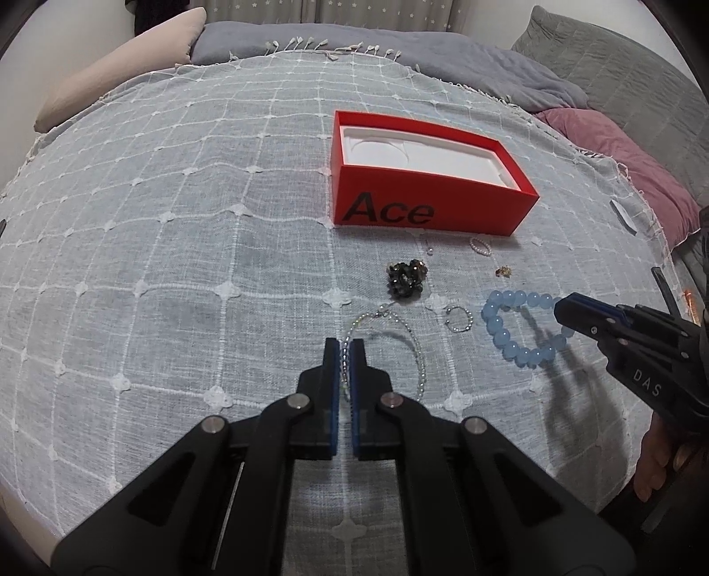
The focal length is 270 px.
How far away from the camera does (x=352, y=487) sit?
0.363ft

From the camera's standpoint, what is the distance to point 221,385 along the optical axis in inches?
5.28

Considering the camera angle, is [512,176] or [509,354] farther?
[512,176]

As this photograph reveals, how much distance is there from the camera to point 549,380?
15.0 centimetres

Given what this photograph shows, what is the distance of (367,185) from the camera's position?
0.180 metres

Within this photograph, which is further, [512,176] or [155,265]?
[512,176]

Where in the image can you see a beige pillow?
(124, 67)

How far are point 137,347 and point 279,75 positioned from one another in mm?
575

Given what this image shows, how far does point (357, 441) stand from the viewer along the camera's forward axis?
0.065 meters

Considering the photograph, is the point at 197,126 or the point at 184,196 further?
the point at 197,126

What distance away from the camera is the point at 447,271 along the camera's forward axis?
0.651 ft

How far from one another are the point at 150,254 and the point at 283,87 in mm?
399

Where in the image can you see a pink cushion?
[621,146]

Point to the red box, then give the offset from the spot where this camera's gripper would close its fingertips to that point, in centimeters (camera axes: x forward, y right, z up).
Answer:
(443, 217), offset (8.0, 8.3, 8.5)

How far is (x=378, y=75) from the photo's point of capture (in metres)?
0.522

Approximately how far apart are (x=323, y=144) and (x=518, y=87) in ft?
3.059

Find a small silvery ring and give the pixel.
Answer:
(457,318)

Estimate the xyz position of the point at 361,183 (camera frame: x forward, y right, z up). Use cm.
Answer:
(17.9, 1.3, 6.5)

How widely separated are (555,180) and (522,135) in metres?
0.145

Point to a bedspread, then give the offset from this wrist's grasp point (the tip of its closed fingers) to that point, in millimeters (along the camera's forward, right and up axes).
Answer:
(177, 222), offset (63, -136, 82)

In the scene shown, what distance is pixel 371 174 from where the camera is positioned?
17.3 cm

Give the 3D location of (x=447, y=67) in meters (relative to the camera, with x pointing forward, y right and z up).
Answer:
(0.588, 0.314, 0.633)
